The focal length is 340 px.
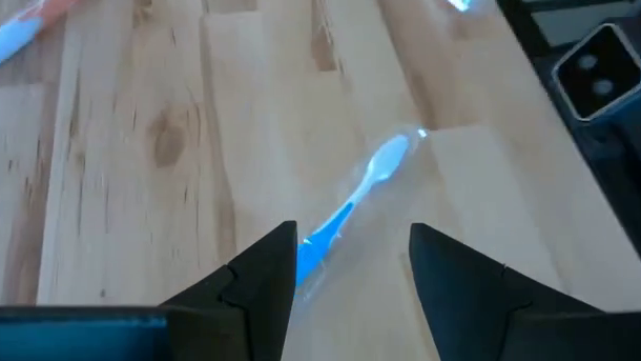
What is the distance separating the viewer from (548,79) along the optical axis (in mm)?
229

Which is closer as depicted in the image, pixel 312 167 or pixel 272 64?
pixel 312 167

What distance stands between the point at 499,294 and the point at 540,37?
25.9cm

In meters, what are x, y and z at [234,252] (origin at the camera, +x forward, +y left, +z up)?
(0.180, 0.045, -0.038)

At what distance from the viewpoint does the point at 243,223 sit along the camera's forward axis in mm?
186

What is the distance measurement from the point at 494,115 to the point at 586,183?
6.8cm

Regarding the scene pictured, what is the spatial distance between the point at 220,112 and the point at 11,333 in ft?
0.624

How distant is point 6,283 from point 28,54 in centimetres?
15.0

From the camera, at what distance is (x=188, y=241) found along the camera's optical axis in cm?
18.1

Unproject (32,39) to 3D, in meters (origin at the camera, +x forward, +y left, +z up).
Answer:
(0.229, 0.194, 0.095)

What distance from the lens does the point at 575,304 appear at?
59 mm

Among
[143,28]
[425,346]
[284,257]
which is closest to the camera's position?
[284,257]

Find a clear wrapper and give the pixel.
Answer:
[366, 187]

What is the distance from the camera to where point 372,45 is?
0.240m

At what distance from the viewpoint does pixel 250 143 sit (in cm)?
20.6

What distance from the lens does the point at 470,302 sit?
70 mm

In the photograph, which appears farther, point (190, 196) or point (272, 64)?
point (272, 64)

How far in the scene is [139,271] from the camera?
17.4 centimetres
